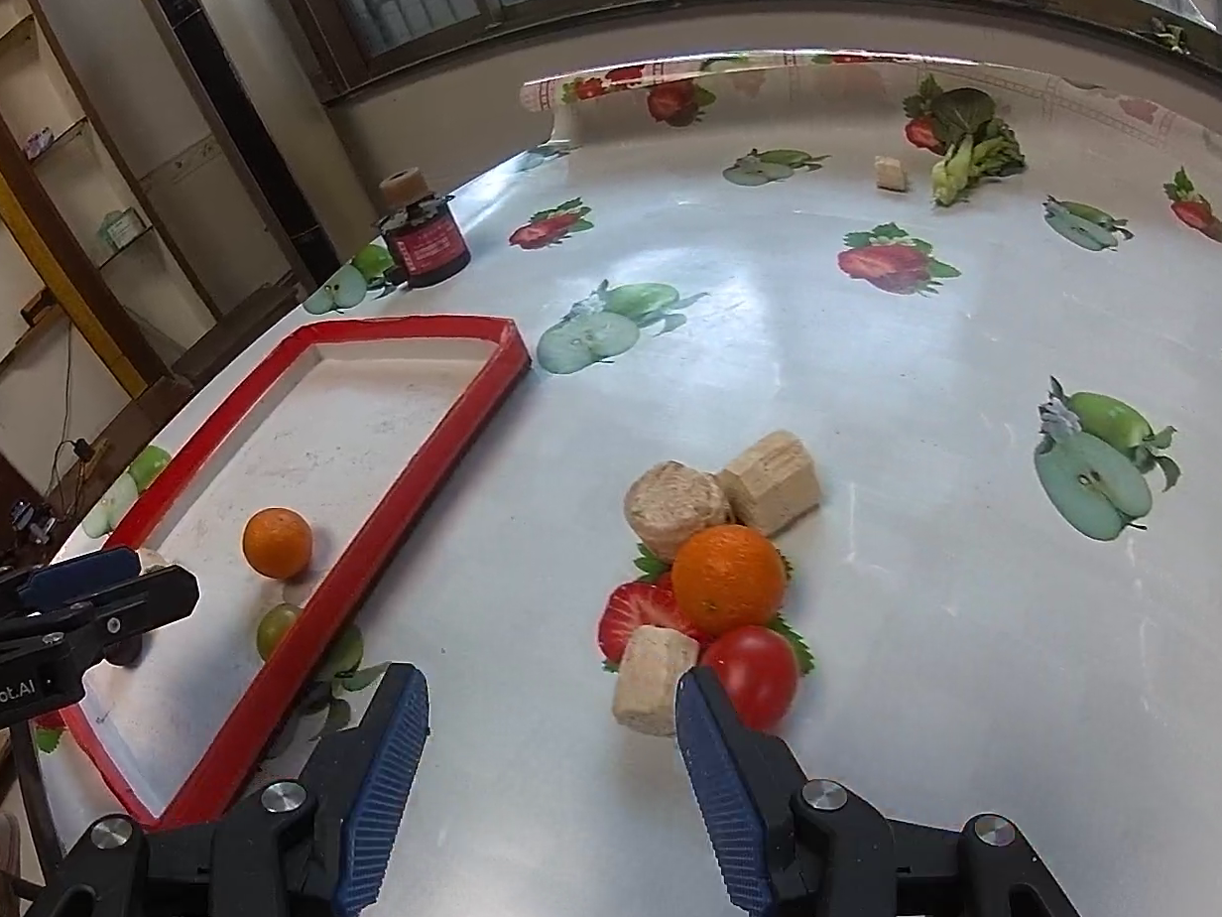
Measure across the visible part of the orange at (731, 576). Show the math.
Real span: about 3.5 cm
Opposite edges: (673, 591), (783, 564)
Span in the image = sqrt((783 - 673)^2 + (591 - 564)^2) = 113 px
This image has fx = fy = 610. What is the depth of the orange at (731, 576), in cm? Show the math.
Distance = focal length * real span / span in the image = 610 * 3.5 / 113 = 18.9 cm
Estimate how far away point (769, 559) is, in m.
0.18
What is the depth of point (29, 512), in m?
1.38
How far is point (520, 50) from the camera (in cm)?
126.6
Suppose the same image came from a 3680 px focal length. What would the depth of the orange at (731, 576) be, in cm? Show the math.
Distance = focal length * real span / span in the image = 3680 * 3.5 / 113 = 114.0 cm
